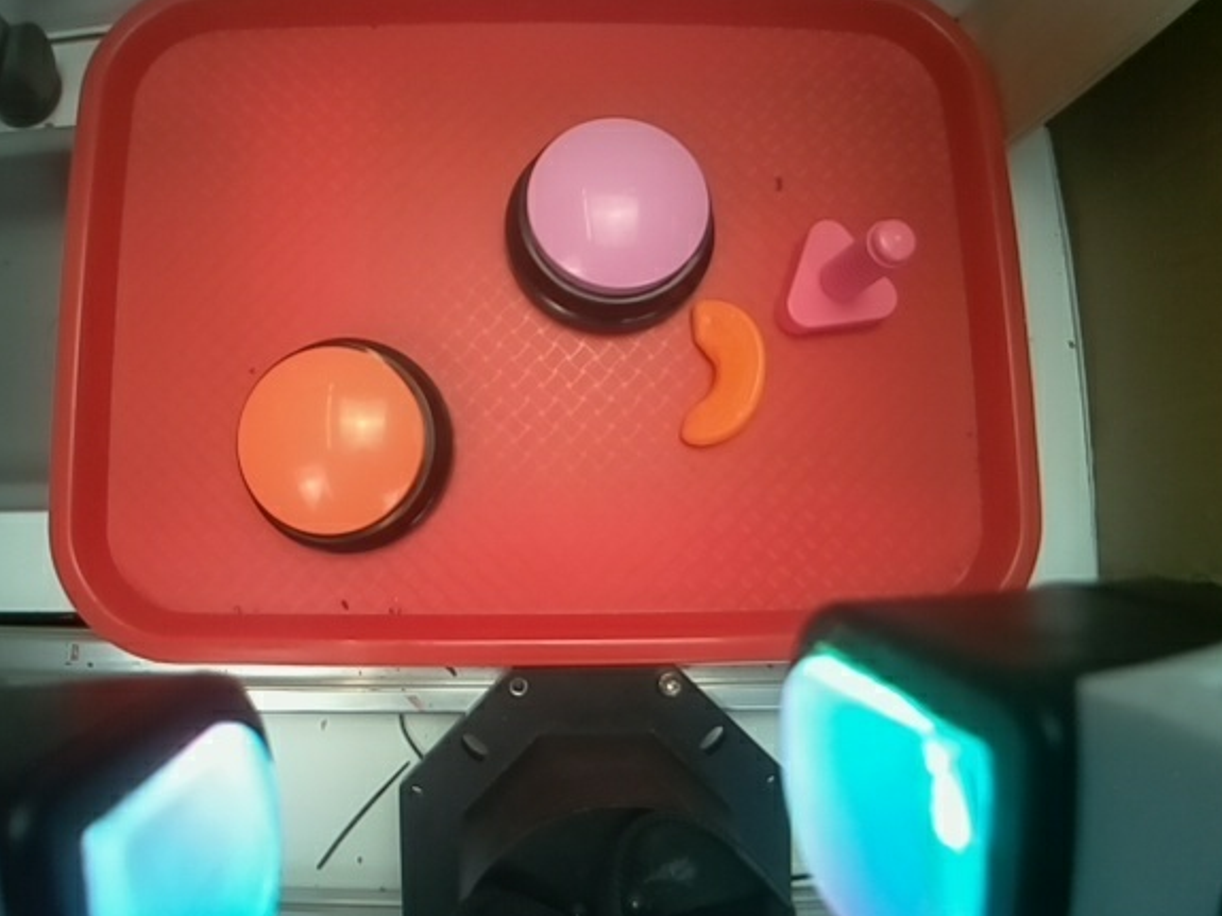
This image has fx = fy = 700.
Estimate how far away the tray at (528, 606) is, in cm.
30.2
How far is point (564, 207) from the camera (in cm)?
28.1
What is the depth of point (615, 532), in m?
0.299
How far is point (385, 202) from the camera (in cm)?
31.1
